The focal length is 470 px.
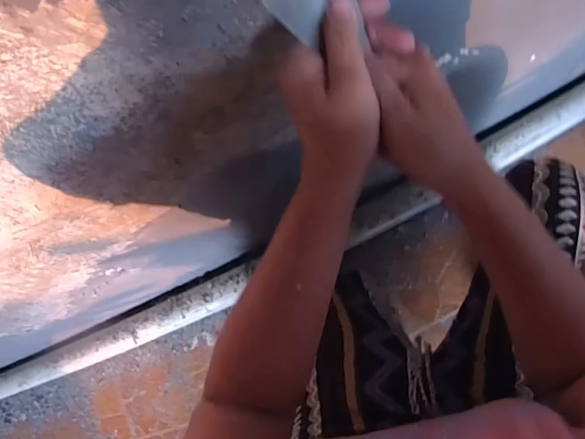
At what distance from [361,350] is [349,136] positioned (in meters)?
0.376

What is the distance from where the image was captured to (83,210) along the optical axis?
0.438 meters

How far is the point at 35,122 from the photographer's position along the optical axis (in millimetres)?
288

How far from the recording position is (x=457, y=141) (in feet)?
0.955

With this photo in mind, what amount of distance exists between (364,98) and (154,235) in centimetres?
38.1

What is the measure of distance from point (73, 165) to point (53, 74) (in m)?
0.114

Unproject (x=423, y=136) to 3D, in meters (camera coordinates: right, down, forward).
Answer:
(0.083, -0.051, 0.287)

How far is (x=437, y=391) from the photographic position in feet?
1.614

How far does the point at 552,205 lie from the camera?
389 mm

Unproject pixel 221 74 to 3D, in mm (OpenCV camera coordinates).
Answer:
(-52, -109, 343)

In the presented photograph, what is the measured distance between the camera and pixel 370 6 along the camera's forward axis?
28.3cm

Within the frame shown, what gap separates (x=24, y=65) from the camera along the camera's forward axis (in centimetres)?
23.6

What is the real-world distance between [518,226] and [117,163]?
0.325 metres

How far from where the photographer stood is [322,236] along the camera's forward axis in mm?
328

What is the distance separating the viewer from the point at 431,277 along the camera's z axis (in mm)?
813

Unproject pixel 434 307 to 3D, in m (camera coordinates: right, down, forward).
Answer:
(0.254, 0.154, 0.803)
